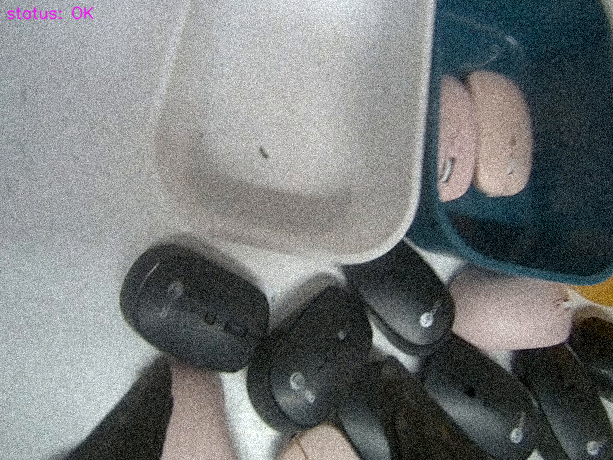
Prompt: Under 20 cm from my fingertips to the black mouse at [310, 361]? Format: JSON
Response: {"answer": true}

